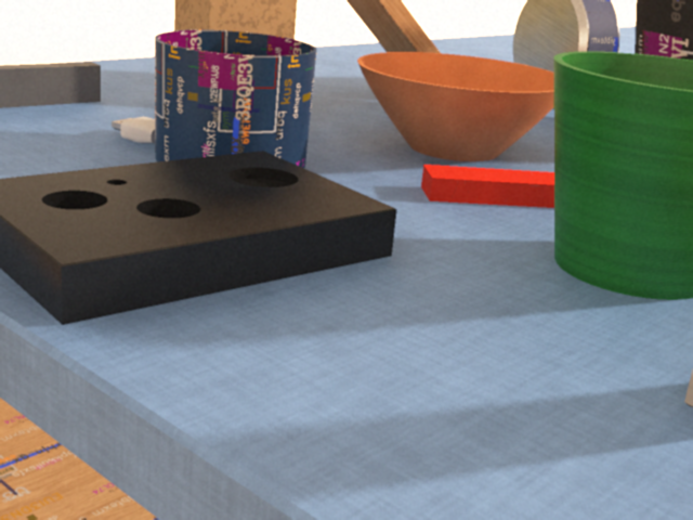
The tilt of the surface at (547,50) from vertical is 0°.
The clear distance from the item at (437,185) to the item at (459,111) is 1.3 inches.
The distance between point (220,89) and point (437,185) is 4.2 inches.
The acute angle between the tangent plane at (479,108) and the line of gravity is 34°.
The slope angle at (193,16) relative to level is 90°.
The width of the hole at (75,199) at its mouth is 0.9 inches.
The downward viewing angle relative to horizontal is 21°.
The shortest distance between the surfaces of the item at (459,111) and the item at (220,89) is 1.4 inches.
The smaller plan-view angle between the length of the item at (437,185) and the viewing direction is 82°.
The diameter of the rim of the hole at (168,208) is 0.9 inches.
